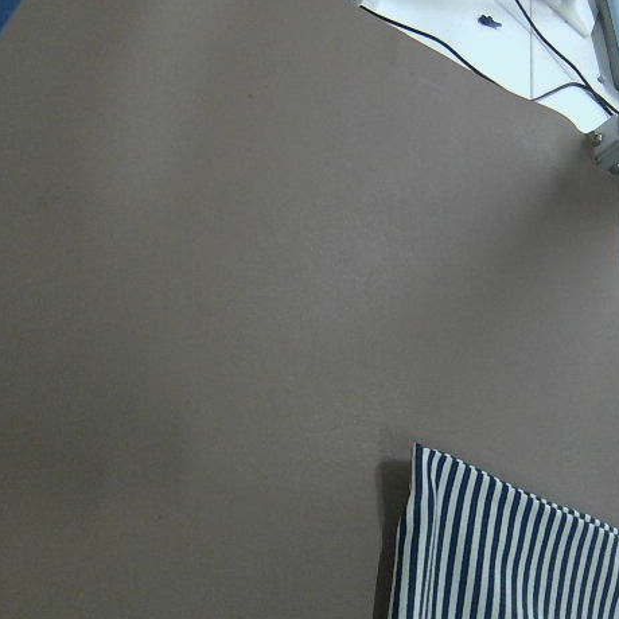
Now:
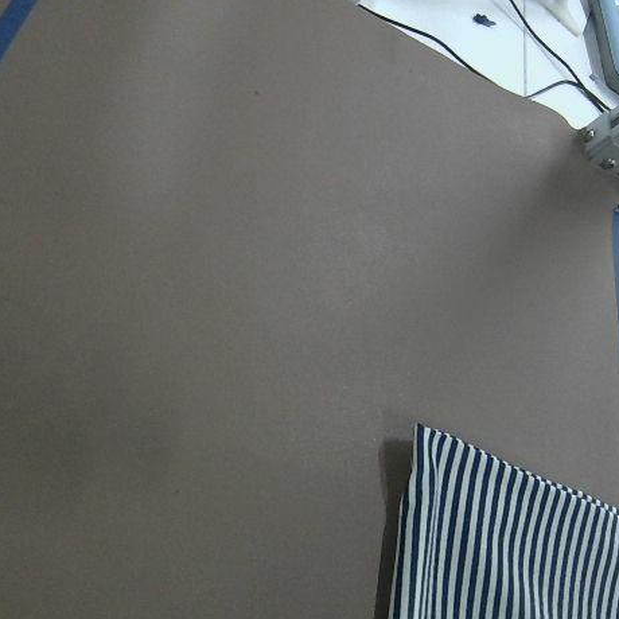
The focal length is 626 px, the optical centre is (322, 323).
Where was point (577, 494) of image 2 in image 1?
[585, 518]
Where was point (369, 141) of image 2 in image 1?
[368, 146]
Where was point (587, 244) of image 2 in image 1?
[595, 252]
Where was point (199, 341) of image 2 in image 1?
[186, 356]
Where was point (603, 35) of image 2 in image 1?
[612, 37]
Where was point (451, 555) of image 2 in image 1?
[451, 582]
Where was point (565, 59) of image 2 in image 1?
[573, 61]
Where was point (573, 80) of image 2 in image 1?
[581, 82]
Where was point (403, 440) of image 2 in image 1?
[401, 460]
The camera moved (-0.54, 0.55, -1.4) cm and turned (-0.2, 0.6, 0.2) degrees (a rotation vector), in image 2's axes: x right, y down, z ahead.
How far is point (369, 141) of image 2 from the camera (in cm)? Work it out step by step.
Match in image 1: (368, 146)
Lens distortion: small
With the camera's turn undone = (368, 146) rotated by (0.2, -0.6, -0.2) degrees = (361, 144)
Parallax in x = 361 - 369 = -8 px, too small to triangulate
Estimated depth ~ 37.5 cm
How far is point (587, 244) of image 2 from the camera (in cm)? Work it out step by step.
Match in image 1: (595, 252)
Lens distortion: small
With the camera's turn undone = (595, 252) rotated by (0.2, -0.6, -0.2) degrees = (587, 249)
Parallax in y = 249 - 244 = 5 px, too small to triangulate
Estimated depth ~ 43.4 cm
